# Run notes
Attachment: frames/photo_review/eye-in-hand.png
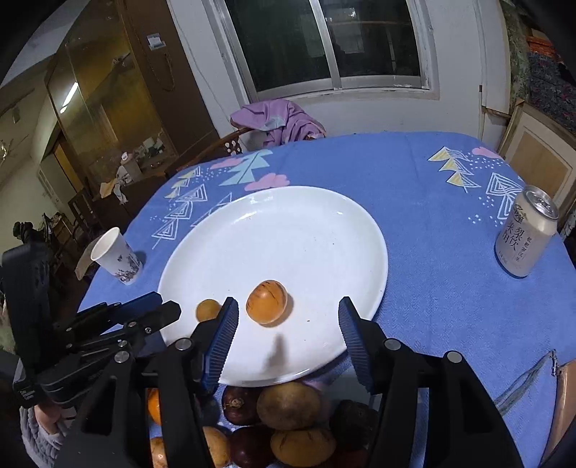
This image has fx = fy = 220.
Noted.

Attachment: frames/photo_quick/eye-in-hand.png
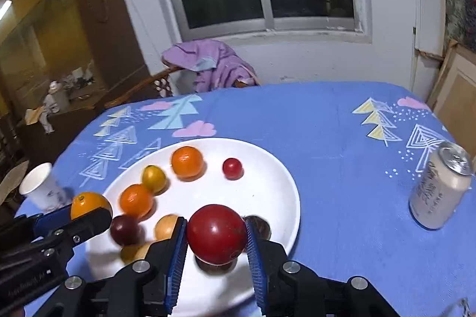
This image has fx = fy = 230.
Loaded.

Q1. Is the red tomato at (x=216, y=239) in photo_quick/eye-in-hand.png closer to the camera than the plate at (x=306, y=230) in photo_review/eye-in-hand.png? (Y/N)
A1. Y.

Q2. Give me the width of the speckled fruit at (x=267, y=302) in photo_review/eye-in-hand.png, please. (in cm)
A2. 4.1

